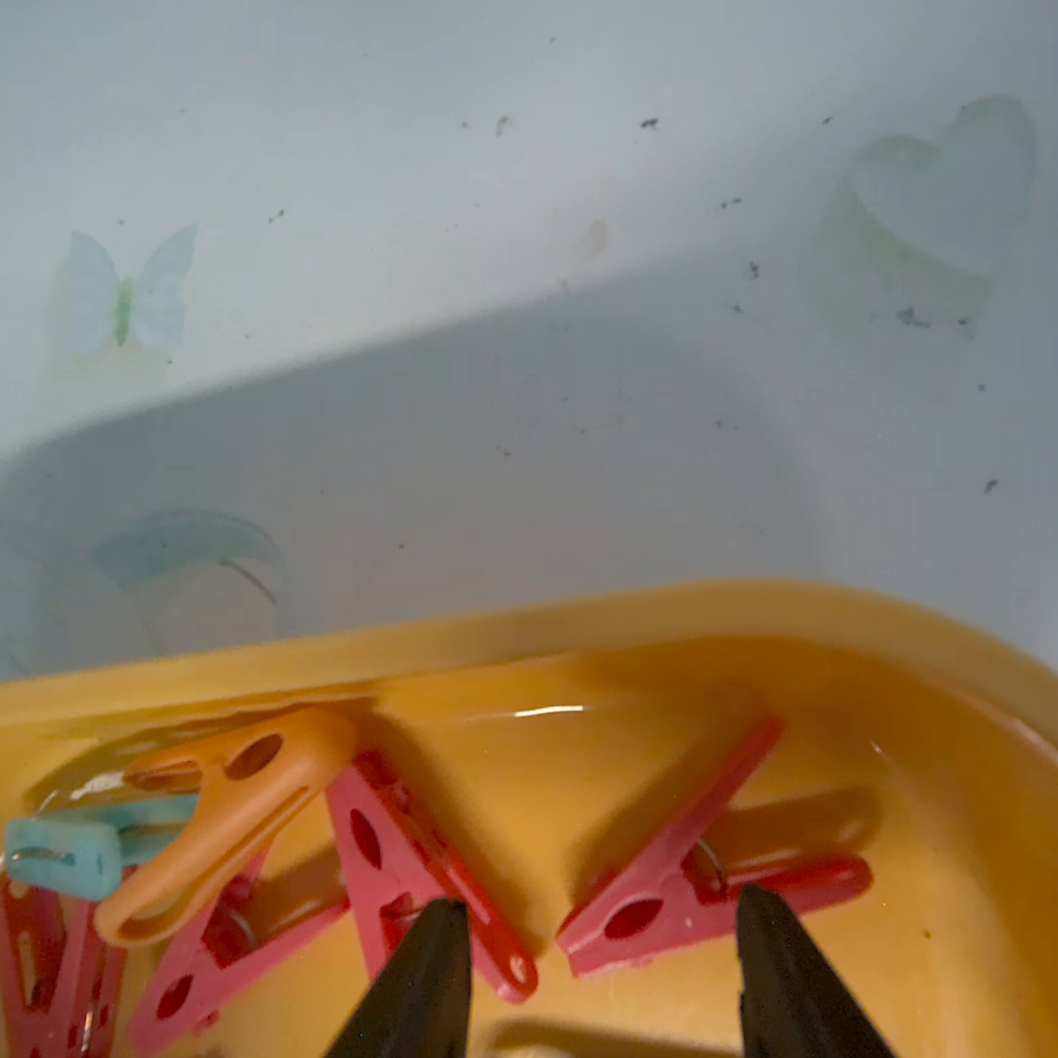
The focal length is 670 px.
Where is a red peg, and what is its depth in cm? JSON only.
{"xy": [58, 972], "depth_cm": 13.6}
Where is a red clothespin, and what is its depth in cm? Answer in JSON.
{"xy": [659, 906], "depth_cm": 11.5}
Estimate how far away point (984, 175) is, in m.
0.135
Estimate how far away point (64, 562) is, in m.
0.181
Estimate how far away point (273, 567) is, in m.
0.165
